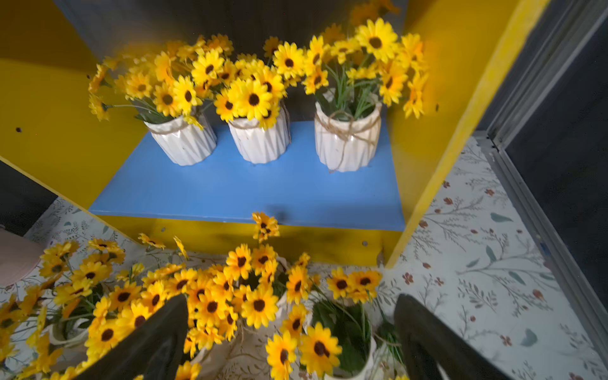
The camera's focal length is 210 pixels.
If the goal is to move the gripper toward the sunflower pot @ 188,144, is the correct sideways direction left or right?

left

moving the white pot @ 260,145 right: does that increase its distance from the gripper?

no

